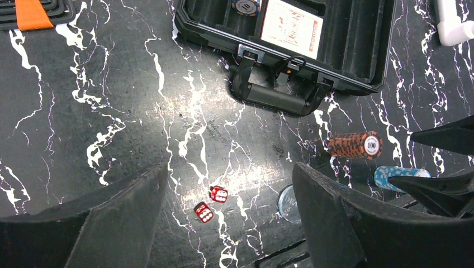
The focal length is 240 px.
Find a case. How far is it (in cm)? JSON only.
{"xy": [356, 14], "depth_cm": 40.3}
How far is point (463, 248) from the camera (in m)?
0.043
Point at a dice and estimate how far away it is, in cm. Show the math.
Pixel: (203, 211)
Edges: (198, 204), (209, 220)
Apparent span = sqrt((209 - 198)^2 + (220 - 204)^2) = 19 px
Actual span: about 2.6 cm
Depth = focal length * actual span / apparent span = 240 * 2.6 / 19 = 32.8 cm
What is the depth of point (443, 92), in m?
0.483
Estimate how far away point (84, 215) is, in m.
0.067
